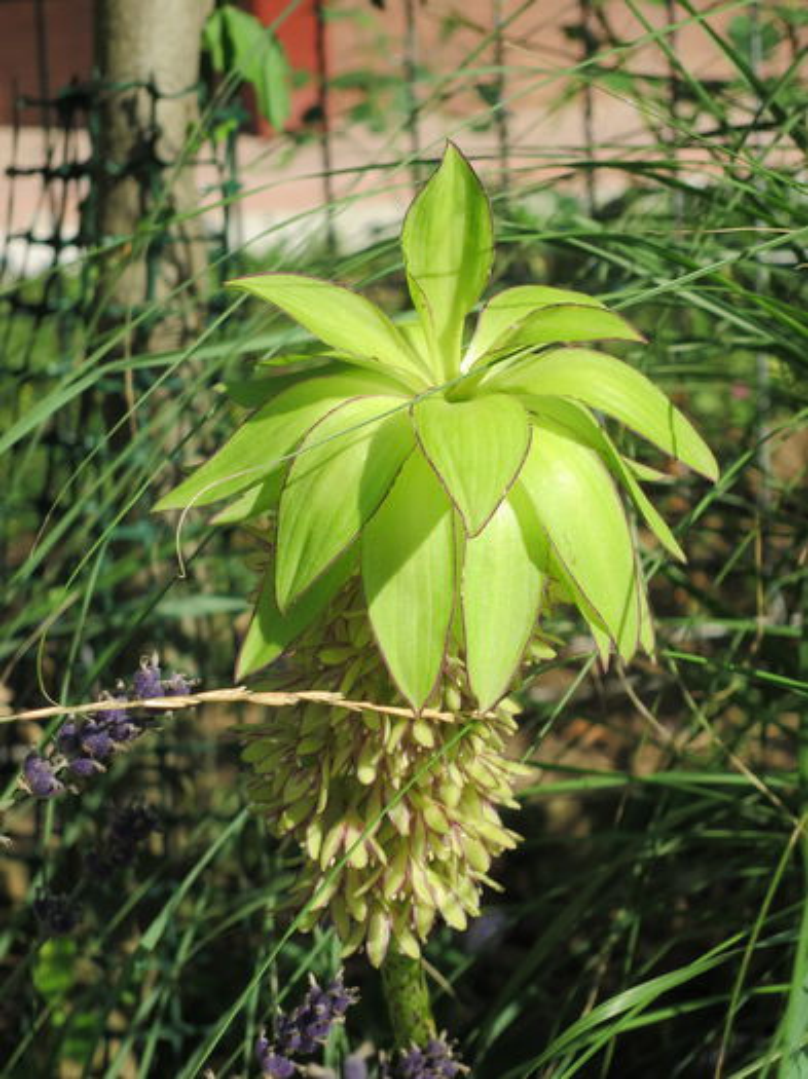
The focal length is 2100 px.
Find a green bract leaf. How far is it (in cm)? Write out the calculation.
Pixel: (412, 578)
Opposite edges: (412, 455), (414, 705)
Apparent size = sqrt((414 - 412)**2 + (705 - 455)**2) = 250 px
Actual size ~ 6.1 cm
Depth = focal length * actual size / apparent size = 2100 * 6.1 / 250 = 51.2 cm
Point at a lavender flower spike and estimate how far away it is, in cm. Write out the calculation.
Pixel: (315, 1018)
Opposite edges: (282, 1051), (344, 985)
Apparent size = sqrt((344 - 282)**2 + (1051 - 985)**2) = 91 px
Actual size ~ 2.6 cm
Depth = focal length * actual size / apparent size = 2100 * 2.6 / 91 = 60.0 cm
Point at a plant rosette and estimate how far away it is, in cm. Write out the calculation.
Pixel: (428, 551)
Opposite edges: (373, 958), (471, 169)
Apparent size = sqrt((471 - 373)**2 + (958 - 169)**2) = 795 px
Actual size ~ 20.2 cm
Depth = focal length * actual size / apparent size = 2100 * 20.2 / 795 = 53.4 cm
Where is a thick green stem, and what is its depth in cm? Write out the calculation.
Pixel: (408, 1001)
Opposite edges: (397, 952), (416, 1045)
Apparent size = sqrt((416 - 397)**2 + (1045 - 952)**2) = 95 px
Actual size ~ 2.7 cm
Depth = focal length * actual size / apparent size = 2100 * 2.7 / 95 = 59.7 cm
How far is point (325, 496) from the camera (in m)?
0.512
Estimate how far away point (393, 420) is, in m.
0.525
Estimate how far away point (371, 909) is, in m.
0.557
